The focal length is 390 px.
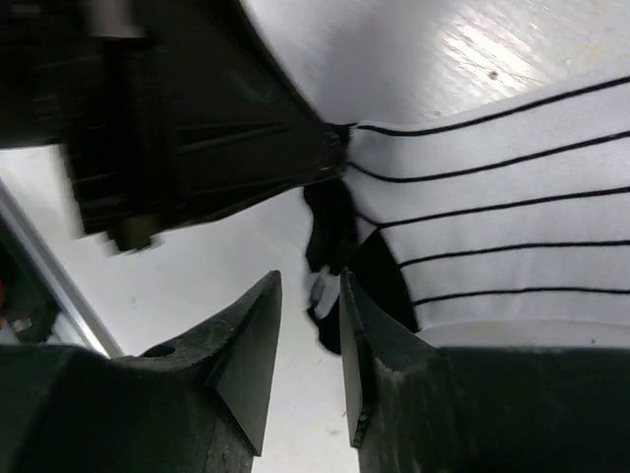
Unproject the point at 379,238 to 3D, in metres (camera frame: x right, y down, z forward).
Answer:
(0.025, 0.002, 0.172)

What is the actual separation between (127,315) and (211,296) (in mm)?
90

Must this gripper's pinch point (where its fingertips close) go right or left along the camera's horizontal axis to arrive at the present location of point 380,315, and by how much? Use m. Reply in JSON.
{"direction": "right", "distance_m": 0.020}

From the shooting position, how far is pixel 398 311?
0.171 meters

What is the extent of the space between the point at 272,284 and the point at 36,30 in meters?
0.089

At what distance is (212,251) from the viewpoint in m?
0.226

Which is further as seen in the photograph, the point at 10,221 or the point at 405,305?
the point at 10,221

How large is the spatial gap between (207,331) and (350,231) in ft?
0.311

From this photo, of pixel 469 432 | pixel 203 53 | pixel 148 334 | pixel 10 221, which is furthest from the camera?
pixel 10 221

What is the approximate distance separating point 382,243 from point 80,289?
0.259 metres

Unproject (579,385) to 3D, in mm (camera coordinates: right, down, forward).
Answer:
(21, 12, 32)

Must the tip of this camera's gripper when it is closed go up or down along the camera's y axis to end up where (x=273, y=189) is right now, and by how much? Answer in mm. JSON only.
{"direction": "up", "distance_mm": 34}

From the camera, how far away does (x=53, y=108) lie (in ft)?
0.258

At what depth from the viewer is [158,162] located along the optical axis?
0.097 metres

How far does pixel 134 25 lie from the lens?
8.1 centimetres

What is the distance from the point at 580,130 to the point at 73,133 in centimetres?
14.9

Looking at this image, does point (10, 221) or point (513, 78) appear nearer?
point (513, 78)

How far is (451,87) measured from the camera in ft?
0.489

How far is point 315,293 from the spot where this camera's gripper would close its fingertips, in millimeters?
38

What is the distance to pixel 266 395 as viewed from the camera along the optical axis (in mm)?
123

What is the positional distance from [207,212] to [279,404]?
0.477 ft

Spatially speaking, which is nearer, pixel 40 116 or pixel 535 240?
pixel 40 116

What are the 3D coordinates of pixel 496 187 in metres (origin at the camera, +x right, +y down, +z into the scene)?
(0.066, -0.018, 0.146)

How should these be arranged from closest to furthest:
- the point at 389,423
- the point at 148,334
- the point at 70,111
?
the point at 389,423, the point at 70,111, the point at 148,334

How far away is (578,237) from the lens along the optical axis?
0.446 ft

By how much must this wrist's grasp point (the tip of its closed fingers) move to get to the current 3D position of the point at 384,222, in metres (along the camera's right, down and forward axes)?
(0.032, -0.024, 0.021)

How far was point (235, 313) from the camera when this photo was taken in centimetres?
10.1
